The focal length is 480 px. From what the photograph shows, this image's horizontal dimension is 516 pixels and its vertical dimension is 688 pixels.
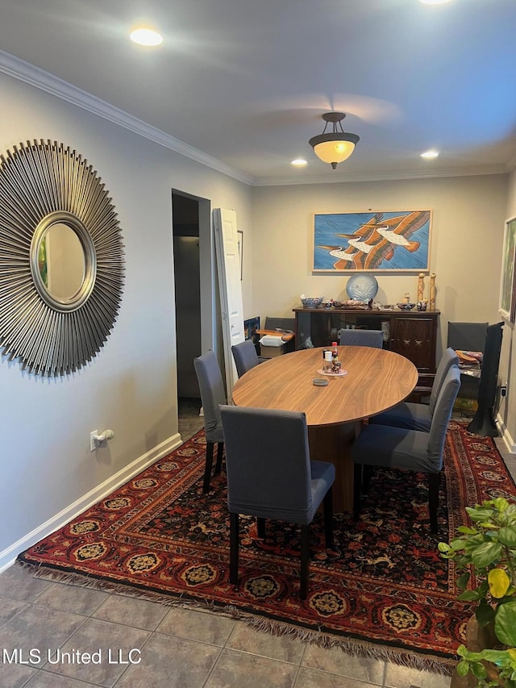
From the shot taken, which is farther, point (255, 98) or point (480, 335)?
point (480, 335)

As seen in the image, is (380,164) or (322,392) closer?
(322,392)

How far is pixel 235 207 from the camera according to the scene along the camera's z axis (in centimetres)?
519

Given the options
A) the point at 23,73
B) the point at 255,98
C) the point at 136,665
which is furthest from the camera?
the point at 255,98

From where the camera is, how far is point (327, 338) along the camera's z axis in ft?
18.2

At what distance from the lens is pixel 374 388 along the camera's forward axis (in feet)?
9.50

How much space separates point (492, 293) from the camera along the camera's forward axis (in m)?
5.06

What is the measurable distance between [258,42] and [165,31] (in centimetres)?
40

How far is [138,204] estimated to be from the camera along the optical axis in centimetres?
340

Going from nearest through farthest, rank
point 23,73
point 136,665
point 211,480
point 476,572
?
1. point 476,572
2. point 136,665
3. point 23,73
4. point 211,480

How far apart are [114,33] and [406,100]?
173 cm

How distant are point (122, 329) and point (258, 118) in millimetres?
1687

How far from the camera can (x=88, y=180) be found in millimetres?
2881

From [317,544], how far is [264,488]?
0.67 metres

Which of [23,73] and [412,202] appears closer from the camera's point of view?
[23,73]

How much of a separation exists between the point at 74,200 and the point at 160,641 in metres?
2.27

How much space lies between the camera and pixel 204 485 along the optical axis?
3189 millimetres

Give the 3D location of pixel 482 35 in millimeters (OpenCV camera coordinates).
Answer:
(961, -1318, 2070)

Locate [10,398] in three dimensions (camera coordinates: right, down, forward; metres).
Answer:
(-1.24, 0.27, 2.44)

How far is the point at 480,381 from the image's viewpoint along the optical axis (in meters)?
4.32

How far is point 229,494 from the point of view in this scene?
7.29 ft

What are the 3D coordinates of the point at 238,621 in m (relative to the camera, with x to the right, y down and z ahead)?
(-0.08, 1.18, 2.05)

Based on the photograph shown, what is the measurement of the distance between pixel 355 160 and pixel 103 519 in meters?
3.76
